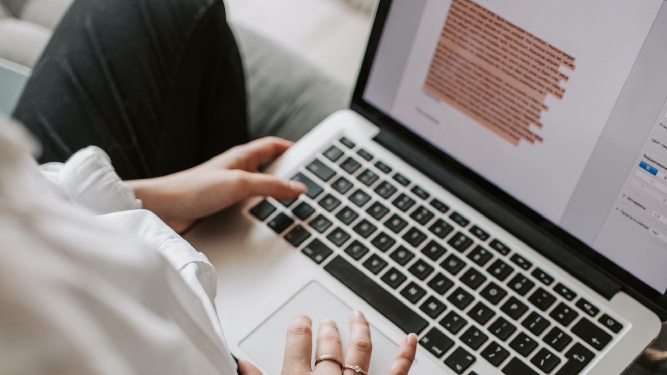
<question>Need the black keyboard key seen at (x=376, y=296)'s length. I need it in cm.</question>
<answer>9 cm.</answer>
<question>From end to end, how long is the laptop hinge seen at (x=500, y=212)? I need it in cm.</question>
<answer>23 cm.</answer>
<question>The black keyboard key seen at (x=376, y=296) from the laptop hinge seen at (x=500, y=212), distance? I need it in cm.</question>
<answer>12 cm.</answer>
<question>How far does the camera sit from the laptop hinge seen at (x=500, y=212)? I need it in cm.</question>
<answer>62 cm.</answer>
